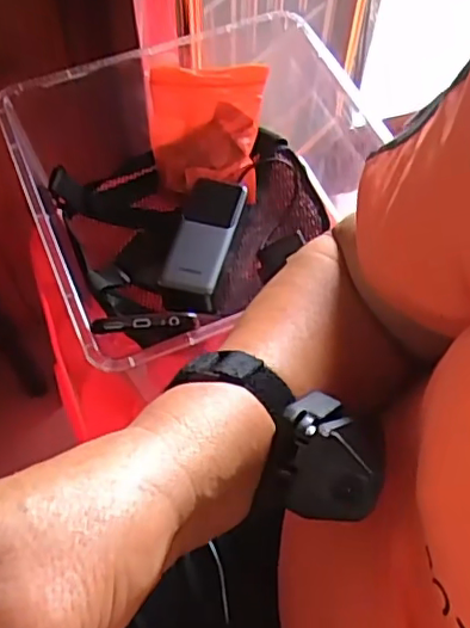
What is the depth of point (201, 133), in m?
0.622
